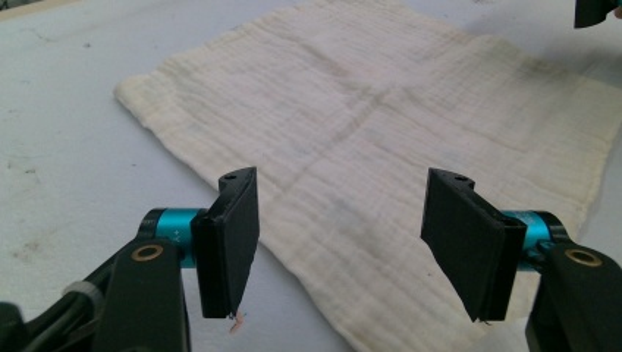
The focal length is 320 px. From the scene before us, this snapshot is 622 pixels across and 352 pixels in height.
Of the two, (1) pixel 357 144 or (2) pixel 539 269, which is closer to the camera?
(2) pixel 539 269

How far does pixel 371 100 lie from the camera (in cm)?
24.0

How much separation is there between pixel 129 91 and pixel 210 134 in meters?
0.080

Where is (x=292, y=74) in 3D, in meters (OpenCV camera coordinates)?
(-0.014, -0.082, 0.259)

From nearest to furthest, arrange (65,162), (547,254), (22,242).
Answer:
(547,254) → (22,242) → (65,162)

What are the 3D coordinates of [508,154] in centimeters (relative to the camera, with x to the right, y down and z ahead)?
(13.2, -1.3, 20.9)

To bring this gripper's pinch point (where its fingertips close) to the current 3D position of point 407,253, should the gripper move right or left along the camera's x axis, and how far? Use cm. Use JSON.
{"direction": "right", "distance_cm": 3.8}

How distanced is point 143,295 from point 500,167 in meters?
0.211

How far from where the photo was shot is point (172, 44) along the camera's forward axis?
28.0 centimetres

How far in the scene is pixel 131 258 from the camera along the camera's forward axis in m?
0.064

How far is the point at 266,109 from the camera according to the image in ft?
0.744

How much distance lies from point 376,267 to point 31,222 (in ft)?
0.567

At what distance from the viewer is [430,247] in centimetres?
10.4

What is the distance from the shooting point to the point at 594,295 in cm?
5.5

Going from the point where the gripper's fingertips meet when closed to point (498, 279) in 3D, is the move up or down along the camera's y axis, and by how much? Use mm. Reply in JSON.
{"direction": "down", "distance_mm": 17}

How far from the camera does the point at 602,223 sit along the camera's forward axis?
17.7cm

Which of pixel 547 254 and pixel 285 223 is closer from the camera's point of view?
pixel 547 254

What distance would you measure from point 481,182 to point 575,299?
15.0 centimetres

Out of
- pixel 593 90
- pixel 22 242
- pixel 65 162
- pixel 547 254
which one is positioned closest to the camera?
pixel 547 254

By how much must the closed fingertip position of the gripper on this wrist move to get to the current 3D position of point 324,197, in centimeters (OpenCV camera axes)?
(-0.2, 0.6, 6.5)

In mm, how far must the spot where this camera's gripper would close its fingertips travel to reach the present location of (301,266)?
54

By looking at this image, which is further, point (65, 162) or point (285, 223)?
point (65, 162)

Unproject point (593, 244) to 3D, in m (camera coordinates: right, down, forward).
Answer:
(0.150, 0.037, 0.167)

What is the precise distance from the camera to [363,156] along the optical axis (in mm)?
200

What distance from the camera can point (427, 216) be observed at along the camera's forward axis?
0.109 meters

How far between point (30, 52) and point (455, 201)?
0.340 meters
